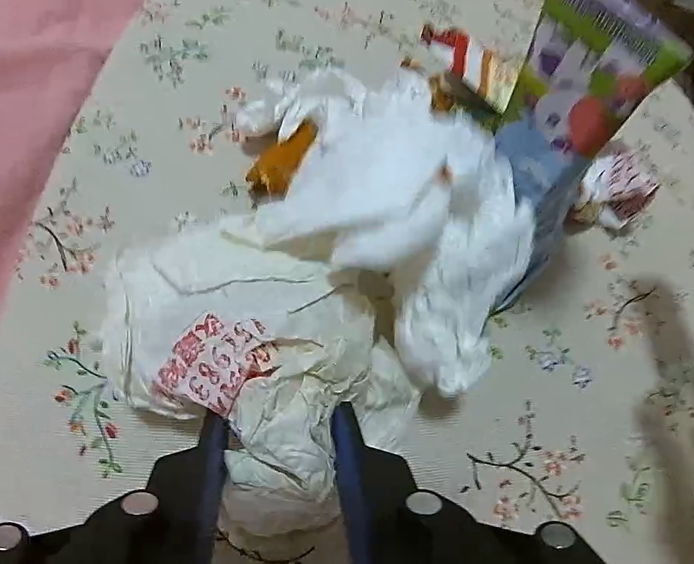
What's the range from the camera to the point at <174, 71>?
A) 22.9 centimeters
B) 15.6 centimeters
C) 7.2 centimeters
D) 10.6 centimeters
A) 22.9 centimeters
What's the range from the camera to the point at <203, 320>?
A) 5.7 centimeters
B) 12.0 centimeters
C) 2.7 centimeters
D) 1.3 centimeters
B) 12.0 centimeters
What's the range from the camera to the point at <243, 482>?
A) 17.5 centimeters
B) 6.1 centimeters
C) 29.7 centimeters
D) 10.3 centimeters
D) 10.3 centimeters
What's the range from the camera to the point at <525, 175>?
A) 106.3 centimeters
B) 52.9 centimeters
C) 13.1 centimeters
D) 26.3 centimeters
C) 13.1 centimeters
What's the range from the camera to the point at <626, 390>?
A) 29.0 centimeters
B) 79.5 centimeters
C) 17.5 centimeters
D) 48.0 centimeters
C) 17.5 centimeters
